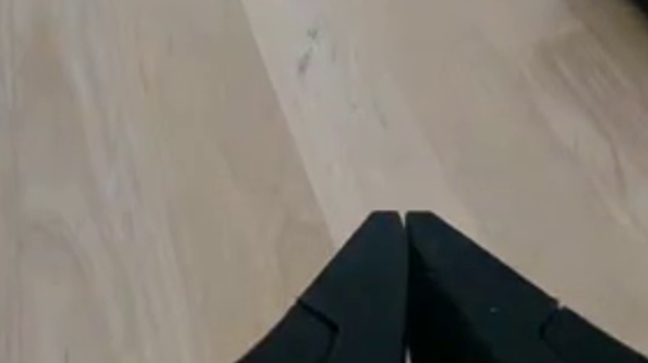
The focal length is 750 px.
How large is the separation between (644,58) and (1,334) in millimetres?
260

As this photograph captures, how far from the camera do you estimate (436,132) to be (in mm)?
276

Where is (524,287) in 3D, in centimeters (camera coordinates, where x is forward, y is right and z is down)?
(8.1, 2.1, 1.1)

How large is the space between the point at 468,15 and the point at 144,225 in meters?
0.169

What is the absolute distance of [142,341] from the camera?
0.217 m

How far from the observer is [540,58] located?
306mm

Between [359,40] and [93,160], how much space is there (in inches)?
4.63

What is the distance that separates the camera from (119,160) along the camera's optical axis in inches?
10.22

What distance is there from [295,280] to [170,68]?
0.355 ft

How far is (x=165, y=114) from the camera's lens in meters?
0.276

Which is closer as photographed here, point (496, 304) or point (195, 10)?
point (496, 304)

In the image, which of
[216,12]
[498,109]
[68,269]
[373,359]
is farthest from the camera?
[216,12]

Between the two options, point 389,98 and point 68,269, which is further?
point 389,98

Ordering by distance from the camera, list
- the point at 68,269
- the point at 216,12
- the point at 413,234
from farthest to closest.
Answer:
the point at 216,12 > the point at 68,269 > the point at 413,234

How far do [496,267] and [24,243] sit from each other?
18.7cm

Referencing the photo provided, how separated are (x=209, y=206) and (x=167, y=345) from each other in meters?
0.050

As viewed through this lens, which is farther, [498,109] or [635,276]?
[498,109]

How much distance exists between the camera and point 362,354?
0.218 feet

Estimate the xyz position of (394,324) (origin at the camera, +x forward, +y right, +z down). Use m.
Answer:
(0.072, 0.007, 0.013)

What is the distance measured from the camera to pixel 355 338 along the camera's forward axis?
0.228ft

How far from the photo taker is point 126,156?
26.1 cm

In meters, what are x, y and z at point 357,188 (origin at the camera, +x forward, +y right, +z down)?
(0.257, 0.011, 0.002)

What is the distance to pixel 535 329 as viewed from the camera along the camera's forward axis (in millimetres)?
71
